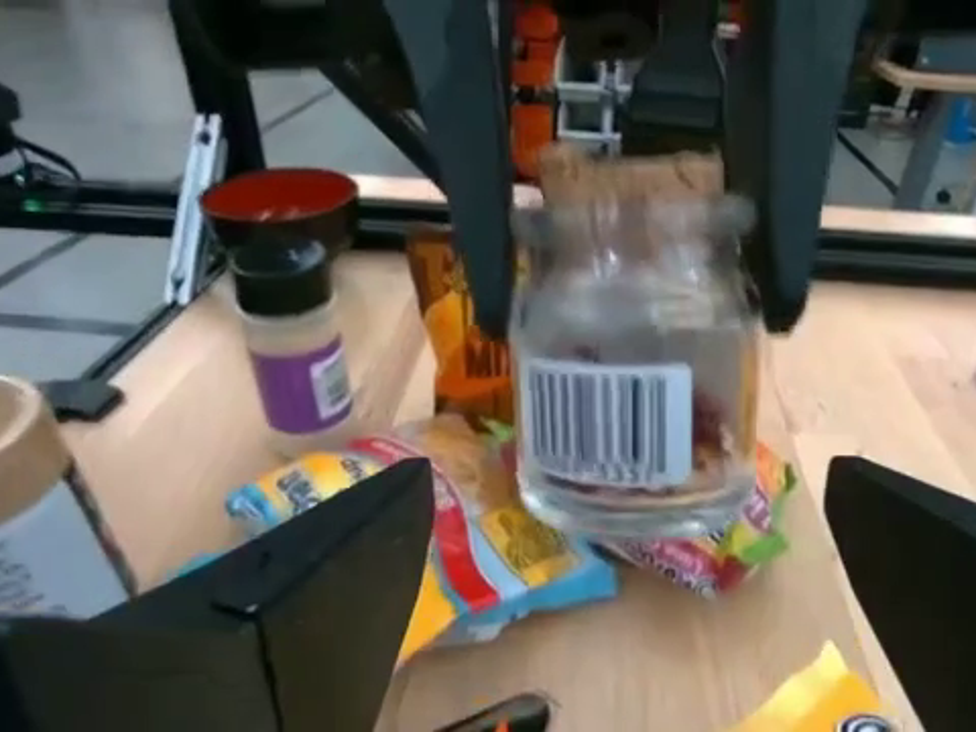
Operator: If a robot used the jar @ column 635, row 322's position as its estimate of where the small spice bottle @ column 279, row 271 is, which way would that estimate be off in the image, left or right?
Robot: Right
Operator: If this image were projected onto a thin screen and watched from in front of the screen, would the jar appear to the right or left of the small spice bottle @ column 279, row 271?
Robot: Right
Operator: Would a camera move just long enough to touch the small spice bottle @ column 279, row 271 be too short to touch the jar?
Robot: No
